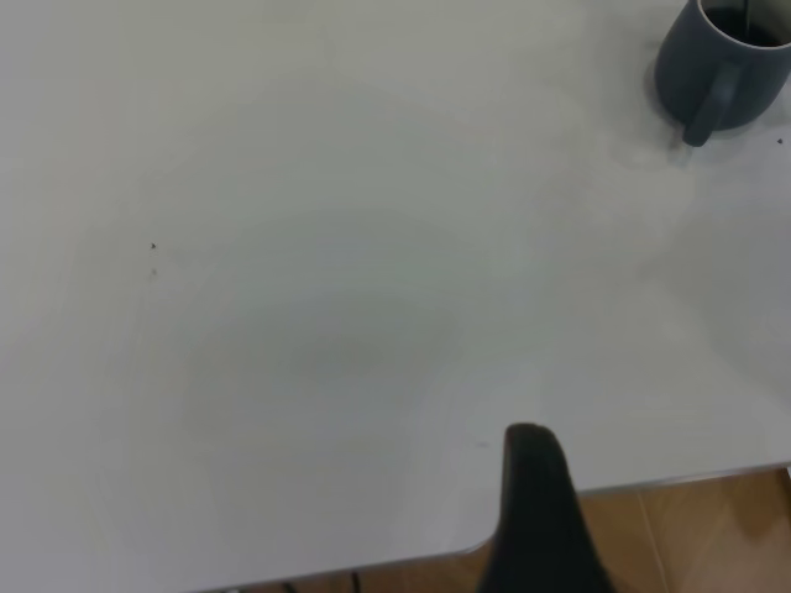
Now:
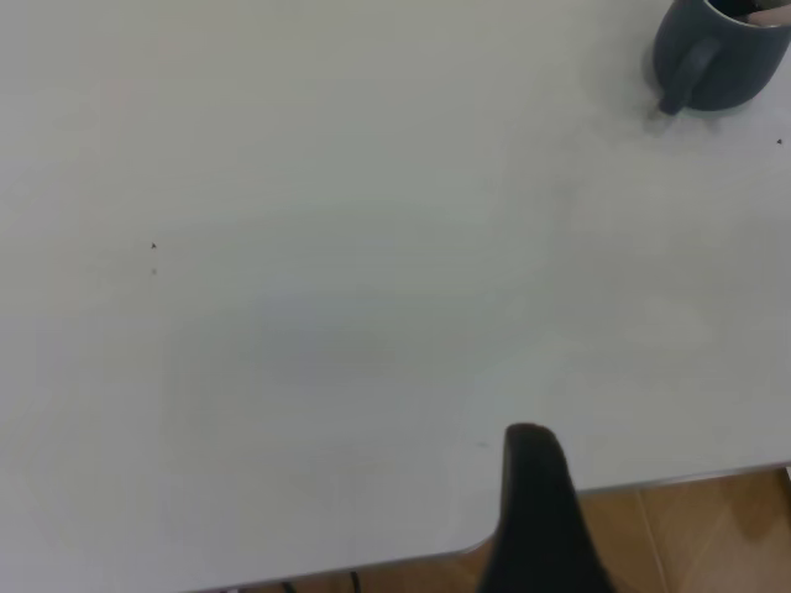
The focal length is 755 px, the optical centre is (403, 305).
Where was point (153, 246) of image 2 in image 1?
[153, 246]
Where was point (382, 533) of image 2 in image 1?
[383, 533]
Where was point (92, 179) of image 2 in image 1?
[91, 180]
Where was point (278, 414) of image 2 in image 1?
[278, 415]
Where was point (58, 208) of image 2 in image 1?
[58, 208]
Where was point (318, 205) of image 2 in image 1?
[318, 205]
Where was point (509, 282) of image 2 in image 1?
[510, 282]
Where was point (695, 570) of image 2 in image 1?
[696, 569]
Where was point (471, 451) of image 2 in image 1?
[472, 451]
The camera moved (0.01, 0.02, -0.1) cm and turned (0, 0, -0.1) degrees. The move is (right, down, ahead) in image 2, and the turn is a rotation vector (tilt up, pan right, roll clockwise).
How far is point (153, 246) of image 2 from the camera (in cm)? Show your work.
In image 1: (153, 246)
Lens distortion: small
Corrected for the turn = (153, 246) rotated by (0, 0, 0.1) degrees = (153, 246)
Parallax in x = 153 - 153 = 0 px, too small to triangulate
Depth by eye ≈ 53.7 cm
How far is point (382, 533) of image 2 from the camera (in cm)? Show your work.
In image 1: (383, 533)
Lens distortion: small
Corrected for the turn = (383, 533) rotated by (0, 0, 0.1) degrees = (383, 533)
Parallax in x = 383 - 382 = 1 px, too small to triangulate
Depth by eye ≈ 45.3 cm
